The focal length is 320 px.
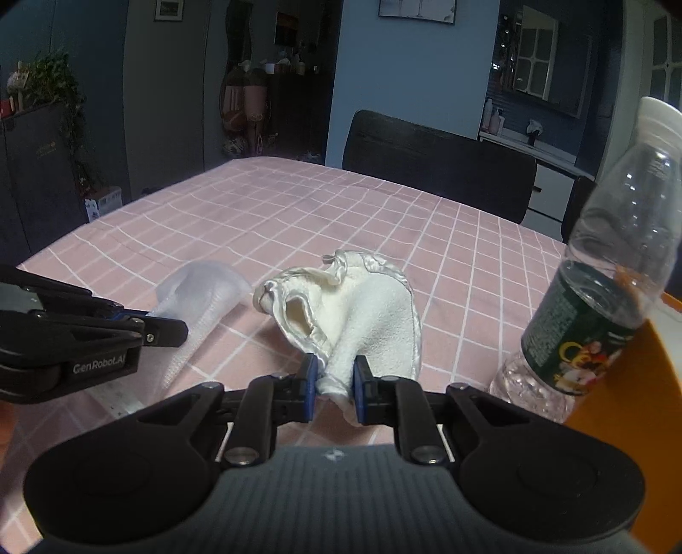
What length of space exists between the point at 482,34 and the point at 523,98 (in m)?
0.747

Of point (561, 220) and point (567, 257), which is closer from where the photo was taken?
point (567, 257)

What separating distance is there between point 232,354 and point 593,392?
9.65 inches

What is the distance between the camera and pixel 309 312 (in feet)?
0.543

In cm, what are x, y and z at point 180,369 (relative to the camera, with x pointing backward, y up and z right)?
(-20.5, -5.8, -11.3)

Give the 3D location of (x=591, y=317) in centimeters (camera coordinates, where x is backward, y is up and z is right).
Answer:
(-11.6, -1.4, 12.0)

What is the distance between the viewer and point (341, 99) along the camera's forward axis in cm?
177.5

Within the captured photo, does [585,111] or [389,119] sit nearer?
[389,119]

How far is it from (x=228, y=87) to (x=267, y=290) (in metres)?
3.029

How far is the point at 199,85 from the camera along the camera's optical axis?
80.88 inches

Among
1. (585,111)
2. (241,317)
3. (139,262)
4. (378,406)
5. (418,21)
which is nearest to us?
(378,406)

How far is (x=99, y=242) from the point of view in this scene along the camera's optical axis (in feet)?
1.070

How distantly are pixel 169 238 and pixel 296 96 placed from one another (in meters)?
3.078

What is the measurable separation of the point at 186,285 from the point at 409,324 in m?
0.152

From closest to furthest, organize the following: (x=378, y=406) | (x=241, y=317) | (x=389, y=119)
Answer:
(x=378, y=406), (x=241, y=317), (x=389, y=119)

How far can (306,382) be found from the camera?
0.333 feet

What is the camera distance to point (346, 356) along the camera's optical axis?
5.50 inches

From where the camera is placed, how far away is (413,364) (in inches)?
5.85

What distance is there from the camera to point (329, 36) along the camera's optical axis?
10.329ft

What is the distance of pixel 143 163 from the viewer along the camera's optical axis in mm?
1929

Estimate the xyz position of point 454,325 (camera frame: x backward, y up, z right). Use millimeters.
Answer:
(-275, -34, 105)

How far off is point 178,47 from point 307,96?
1.576 meters

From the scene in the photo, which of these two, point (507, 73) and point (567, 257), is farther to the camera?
point (507, 73)
